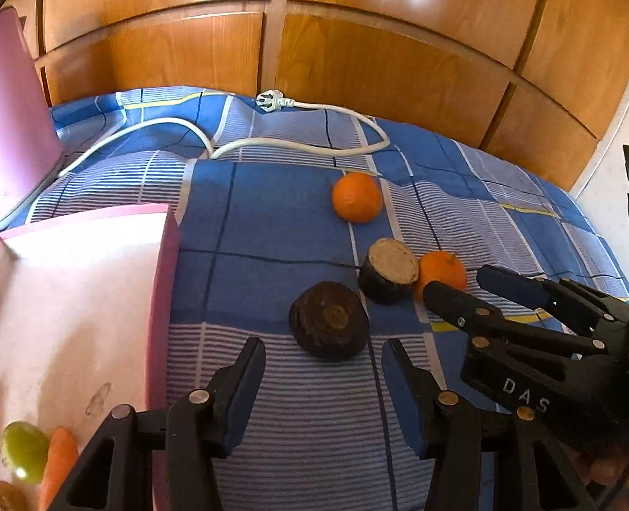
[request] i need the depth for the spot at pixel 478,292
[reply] around 18.3 centimeters
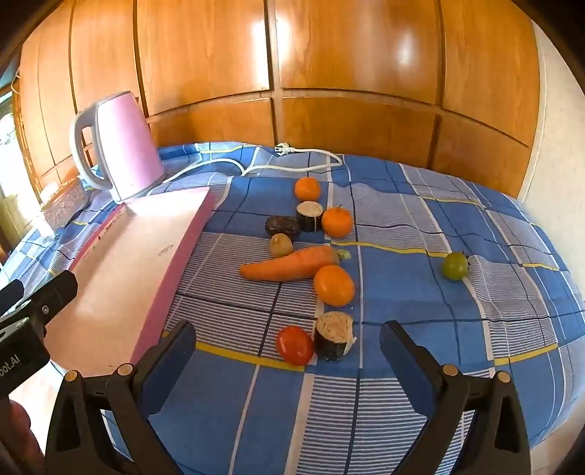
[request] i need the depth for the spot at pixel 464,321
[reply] around 15.8 centimeters
